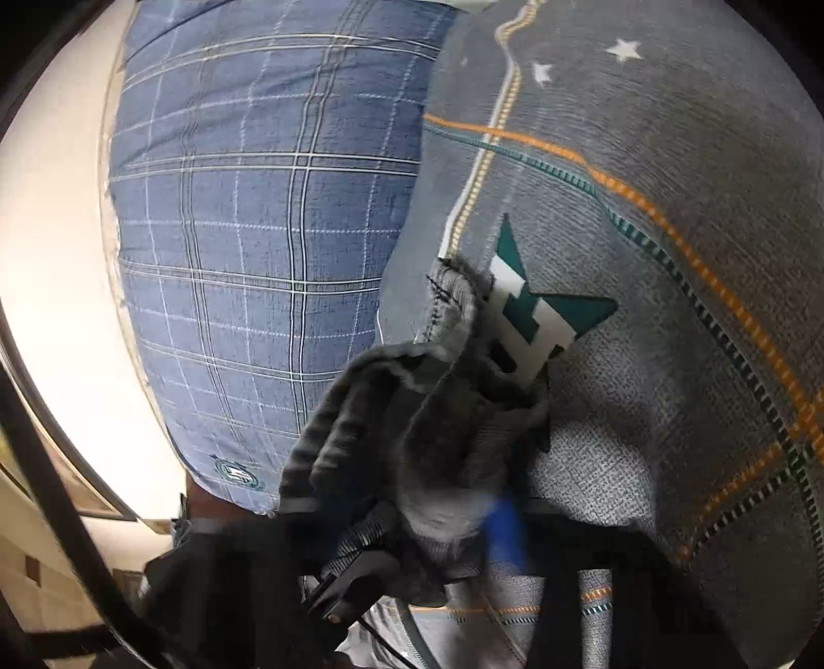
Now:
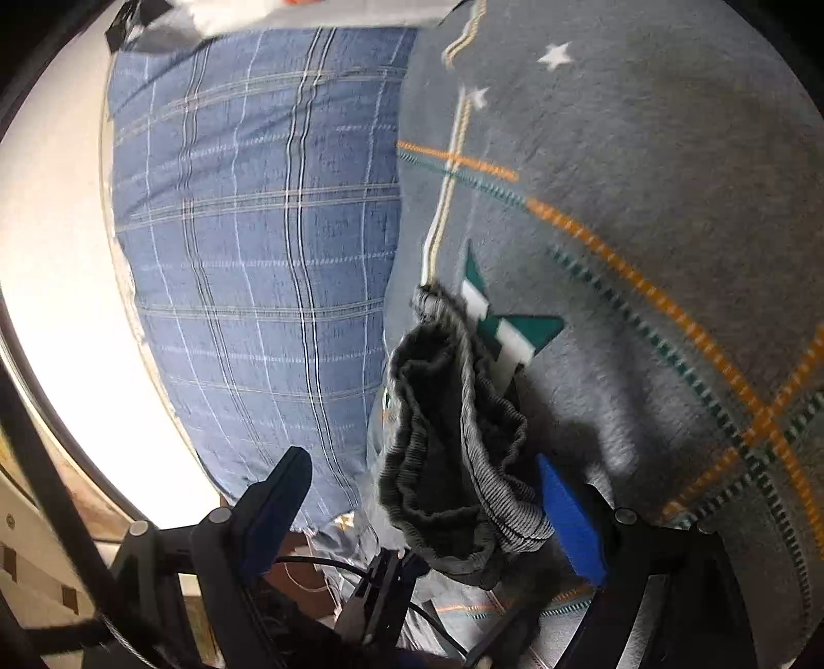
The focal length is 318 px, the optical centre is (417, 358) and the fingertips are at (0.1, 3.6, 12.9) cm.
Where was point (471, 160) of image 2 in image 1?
[516, 135]
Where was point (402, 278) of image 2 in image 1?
[409, 255]
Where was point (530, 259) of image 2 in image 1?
[582, 237]
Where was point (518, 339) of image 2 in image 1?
[558, 321]
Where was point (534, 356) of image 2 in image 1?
[576, 340]
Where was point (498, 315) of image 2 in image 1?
[536, 293]
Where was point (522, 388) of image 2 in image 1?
[556, 372]
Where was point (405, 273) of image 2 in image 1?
[414, 249]
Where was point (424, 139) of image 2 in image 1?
[457, 114]
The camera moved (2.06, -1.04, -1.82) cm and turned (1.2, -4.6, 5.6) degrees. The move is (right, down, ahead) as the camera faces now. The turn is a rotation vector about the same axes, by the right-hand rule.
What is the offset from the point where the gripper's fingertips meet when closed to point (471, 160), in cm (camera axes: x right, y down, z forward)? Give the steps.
Match in image 1: (516, 135)
Lens distortion: too large to triangulate
Depth ≈ 13.9 cm
Right of the camera ≈ 2.8 cm
Down from the camera ≈ -10.2 cm
Offset = (right, down, depth) − fingertips = (2.8, -10.2, 13.9) − (0.1, 3.6, 12.9) = (2.7, -13.8, 1.0) cm
Between the fingers? no
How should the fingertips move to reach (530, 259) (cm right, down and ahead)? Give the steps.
Match in image 1: (582, 237)
Lens distortion: too large to triangulate
Depth ≈ 11.5 cm
Right of the camera ≈ 4.4 cm
Down from the camera ≈ -3.9 cm
Offset = (right, down, depth) − fingertips = (4.4, -3.9, 11.5) − (0.1, 3.6, 12.9) = (4.3, -7.5, -1.4) cm
Between the fingers? no
